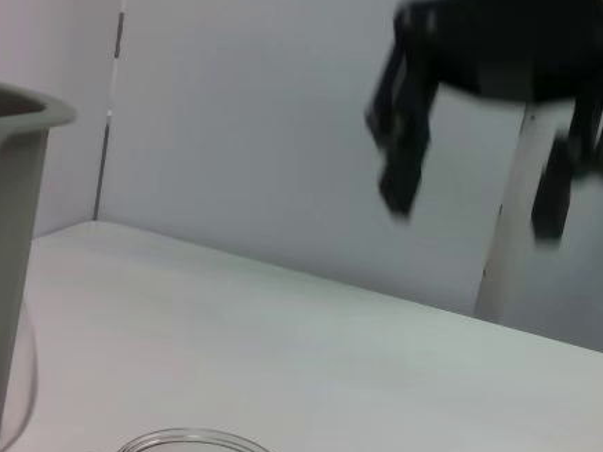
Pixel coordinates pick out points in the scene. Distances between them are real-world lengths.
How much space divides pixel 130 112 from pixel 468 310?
38.9 centimetres

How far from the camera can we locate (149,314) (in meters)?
0.65

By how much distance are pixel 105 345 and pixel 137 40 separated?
362 millimetres

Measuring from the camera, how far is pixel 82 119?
31.19 inches

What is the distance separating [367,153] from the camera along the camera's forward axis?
81.3 centimetres

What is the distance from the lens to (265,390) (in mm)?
557

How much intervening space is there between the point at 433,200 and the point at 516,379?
216 millimetres

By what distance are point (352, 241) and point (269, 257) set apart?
86mm

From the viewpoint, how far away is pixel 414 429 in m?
0.54

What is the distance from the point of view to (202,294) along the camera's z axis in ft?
2.33

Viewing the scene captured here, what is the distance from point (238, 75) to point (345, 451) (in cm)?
43.5

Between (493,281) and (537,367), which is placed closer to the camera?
(537,367)

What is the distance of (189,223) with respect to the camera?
85.5 cm

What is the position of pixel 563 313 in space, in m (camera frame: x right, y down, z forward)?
(0.269, 0.090, 0.855)

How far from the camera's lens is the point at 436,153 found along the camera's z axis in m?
0.80

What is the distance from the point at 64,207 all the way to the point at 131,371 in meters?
0.30

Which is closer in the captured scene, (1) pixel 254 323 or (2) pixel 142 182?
(1) pixel 254 323

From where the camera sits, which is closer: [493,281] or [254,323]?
[254,323]

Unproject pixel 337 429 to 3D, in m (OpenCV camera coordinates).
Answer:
(0.022, 0.127, 0.524)

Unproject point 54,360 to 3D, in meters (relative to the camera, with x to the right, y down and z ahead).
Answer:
(-0.156, 0.085, 0.545)

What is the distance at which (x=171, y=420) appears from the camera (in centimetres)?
49.5
